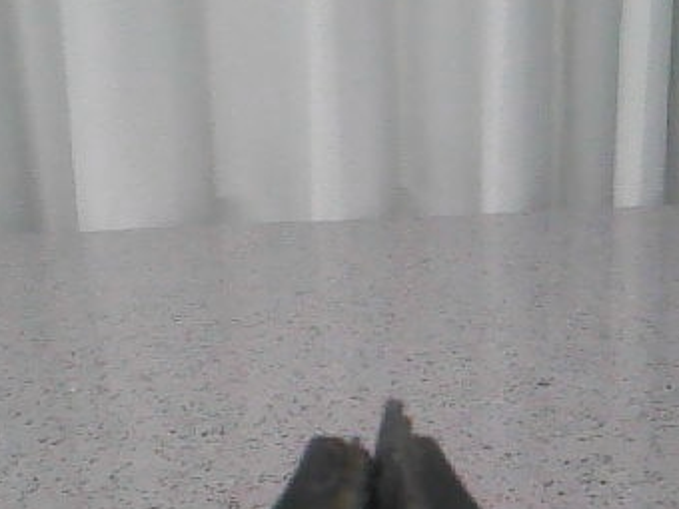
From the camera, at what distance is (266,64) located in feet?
2.42

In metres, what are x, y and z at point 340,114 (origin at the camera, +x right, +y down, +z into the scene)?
(0.001, -0.105, 0.741)

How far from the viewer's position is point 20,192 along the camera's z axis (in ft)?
2.54

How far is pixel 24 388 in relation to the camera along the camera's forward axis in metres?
0.46

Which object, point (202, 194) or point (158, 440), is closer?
point (158, 440)

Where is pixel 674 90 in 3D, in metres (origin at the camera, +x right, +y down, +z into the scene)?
(0.260, -0.127, 0.757)

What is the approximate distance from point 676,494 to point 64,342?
32.3 centimetres

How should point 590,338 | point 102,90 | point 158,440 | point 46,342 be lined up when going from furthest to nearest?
point 102,90 → point 46,342 → point 590,338 → point 158,440

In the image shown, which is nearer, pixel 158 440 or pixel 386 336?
pixel 158 440

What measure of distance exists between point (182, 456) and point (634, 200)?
0.49 meters

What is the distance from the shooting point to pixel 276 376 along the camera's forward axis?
455mm

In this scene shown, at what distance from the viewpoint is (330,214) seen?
2.493 ft

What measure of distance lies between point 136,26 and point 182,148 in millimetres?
94

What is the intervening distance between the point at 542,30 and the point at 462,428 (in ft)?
1.42

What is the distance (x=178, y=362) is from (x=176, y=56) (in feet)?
1.07

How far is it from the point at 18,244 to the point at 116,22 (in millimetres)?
178

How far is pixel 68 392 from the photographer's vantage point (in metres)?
0.45

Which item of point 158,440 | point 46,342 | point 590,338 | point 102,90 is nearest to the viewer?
point 158,440

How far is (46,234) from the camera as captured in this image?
0.77 metres

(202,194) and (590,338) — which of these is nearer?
(590,338)

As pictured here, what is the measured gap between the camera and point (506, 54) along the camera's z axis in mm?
735

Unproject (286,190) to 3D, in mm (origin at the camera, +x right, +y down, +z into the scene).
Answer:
(-41, -50, 764)

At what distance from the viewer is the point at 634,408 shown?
1.304 ft
